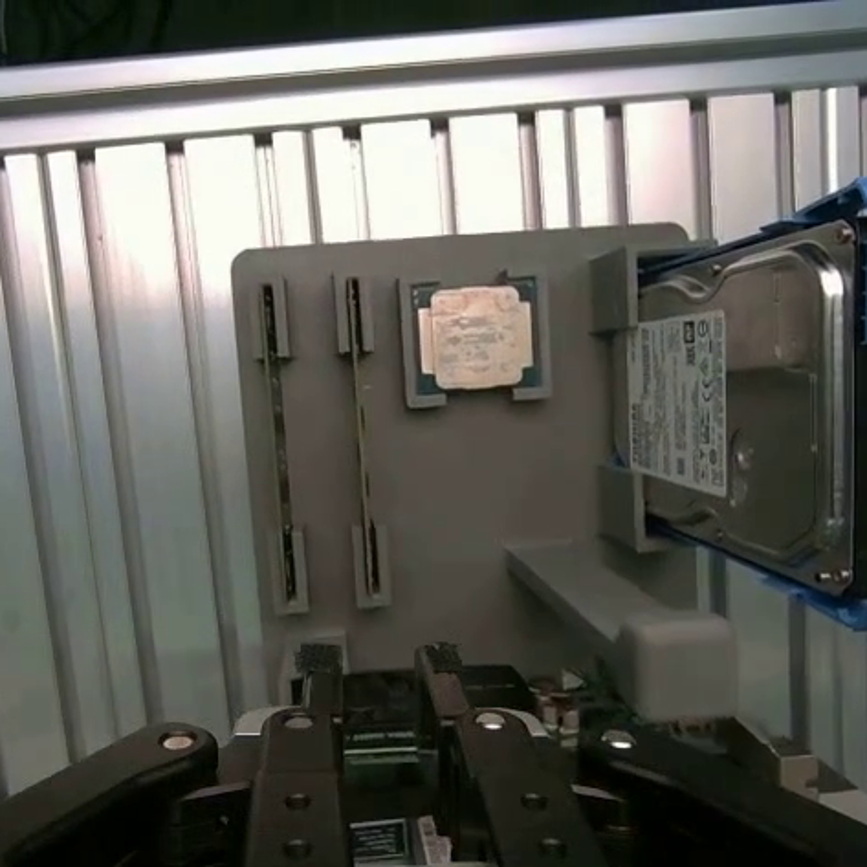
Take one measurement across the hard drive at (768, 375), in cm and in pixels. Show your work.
Real span ≈ 10.2 cm
Edges: (768, 239), (768, 570)
Span in the image = 570 - 239 = 331 px
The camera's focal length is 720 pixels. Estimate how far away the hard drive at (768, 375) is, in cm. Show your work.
Depth = focal length · real span / span in the image = 720 · 10.2 / 331 = 22.2 cm
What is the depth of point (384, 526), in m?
0.316
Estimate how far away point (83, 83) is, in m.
0.316
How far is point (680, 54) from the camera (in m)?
0.328
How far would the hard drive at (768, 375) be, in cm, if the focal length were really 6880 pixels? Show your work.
Depth = focal length · real span / span in the image = 6880 · 10.2 / 331 = 212.0 cm
